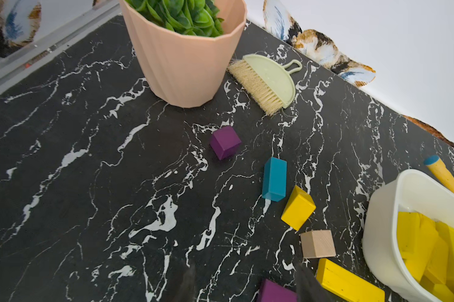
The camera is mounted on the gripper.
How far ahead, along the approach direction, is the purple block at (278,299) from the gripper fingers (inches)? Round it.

About 3 in.

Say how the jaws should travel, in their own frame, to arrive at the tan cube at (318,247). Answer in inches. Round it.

Right: 3 in, down: 4 in, forward: 4 in.

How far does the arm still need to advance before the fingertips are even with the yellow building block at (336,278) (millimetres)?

About 102 mm.

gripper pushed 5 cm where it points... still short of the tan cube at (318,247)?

Yep.

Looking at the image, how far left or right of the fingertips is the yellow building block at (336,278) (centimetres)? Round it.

Right: 11 cm.

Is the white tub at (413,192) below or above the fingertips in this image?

Above.

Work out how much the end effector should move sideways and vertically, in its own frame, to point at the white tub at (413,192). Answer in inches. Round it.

Right: 10 in, down: 4 in.

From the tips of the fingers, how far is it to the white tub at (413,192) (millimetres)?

About 347 mm.

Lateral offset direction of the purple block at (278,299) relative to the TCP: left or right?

Right.

